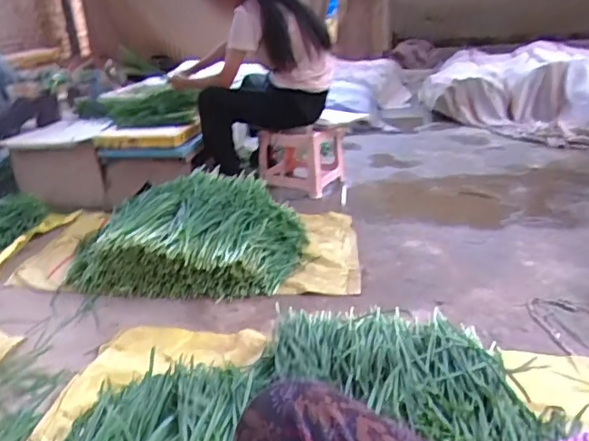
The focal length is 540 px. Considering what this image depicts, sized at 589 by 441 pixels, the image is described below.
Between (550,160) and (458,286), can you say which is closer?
(458,286)

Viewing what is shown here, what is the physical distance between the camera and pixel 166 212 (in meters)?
1.450

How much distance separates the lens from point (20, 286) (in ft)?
4.688

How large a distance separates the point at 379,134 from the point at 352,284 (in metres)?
1.620

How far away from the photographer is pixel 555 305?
130.7 centimetres

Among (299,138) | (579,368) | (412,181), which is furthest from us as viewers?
(412,181)

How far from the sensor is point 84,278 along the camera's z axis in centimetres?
140.4

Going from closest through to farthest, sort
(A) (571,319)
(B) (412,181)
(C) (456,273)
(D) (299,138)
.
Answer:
(A) (571,319), (C) (456,273), (D) (299,138), (B) (412,181)

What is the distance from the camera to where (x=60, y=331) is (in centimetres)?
123.9

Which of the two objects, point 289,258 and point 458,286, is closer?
point 458,286

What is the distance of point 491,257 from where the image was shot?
1530mm

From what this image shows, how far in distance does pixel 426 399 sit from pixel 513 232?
3.125 ft

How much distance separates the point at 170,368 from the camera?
0.980m

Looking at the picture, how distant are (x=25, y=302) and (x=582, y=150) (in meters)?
2.395

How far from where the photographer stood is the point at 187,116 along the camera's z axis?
1966mm

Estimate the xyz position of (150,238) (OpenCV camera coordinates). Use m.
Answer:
(-0.355, 0.043, 1.308)

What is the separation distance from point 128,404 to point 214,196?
77.7 centimetres

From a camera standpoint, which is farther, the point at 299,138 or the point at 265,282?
the point at 299,138

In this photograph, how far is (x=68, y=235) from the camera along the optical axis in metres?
1.764

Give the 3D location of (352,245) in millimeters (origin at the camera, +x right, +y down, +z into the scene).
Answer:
(173, 75, 1635)

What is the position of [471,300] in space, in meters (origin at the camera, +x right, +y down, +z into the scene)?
(0.424, 0.192, 1.326)

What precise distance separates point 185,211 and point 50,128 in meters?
0.878

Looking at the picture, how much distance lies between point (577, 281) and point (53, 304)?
1324mm
